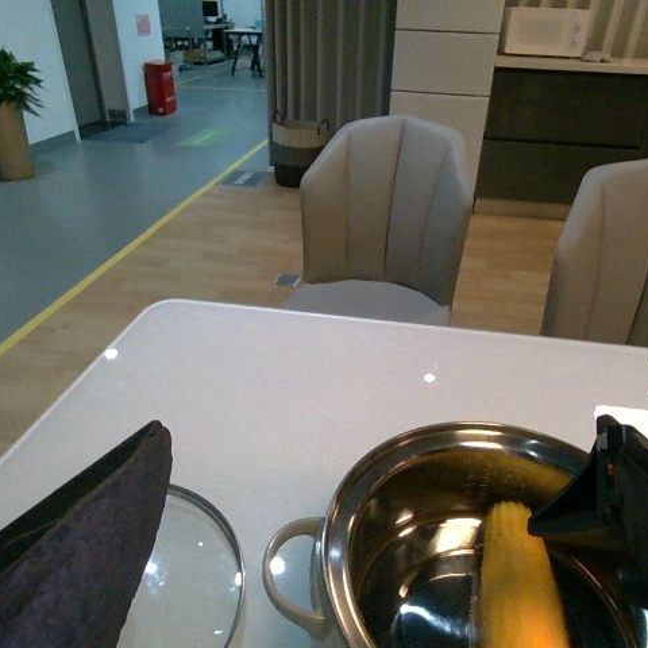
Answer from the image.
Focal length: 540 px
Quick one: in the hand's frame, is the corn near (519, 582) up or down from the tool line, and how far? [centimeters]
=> In the gripper's own frame, the vertical correction needed to align with the corn near (519, 582) is 25.6 centimeters down.
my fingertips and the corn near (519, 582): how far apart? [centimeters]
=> The corn near (519, 582) sits 31.6 centimeters from the gripper's fingertips.
